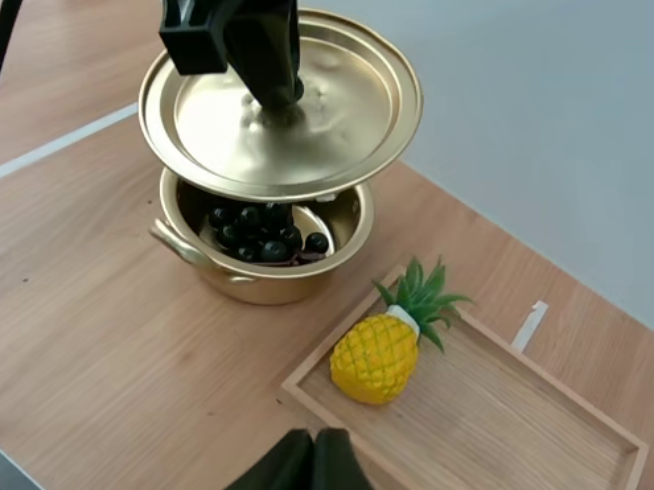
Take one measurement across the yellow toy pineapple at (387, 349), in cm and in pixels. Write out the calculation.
Physical size ≈ 12.3 cm
Endpoints: (357, 399), (440, 265)
Apparent size = sqrt((440 - 357)^2 + (399 - 265)^2) = 158 px
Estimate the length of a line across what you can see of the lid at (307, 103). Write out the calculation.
Physical size ≈ 17.1 cm
Endpoints: (155, 151), (413, 71)
Apparent size = sqrt((413 - 155)^2 + (151 - 71)^2) = 270 px
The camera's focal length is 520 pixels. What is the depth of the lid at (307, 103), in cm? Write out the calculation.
Distance from the camera = focal length * physical size / apparent size = 520 * 17.1 / 270 = 32.9 cm
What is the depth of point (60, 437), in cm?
33.7
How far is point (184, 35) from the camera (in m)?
0.193
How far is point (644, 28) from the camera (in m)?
0.373
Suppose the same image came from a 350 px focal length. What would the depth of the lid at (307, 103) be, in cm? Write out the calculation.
Distance from the camera = focal length * physical size / apparent size = 350 * 17.1 / 270 = 22.2 cm
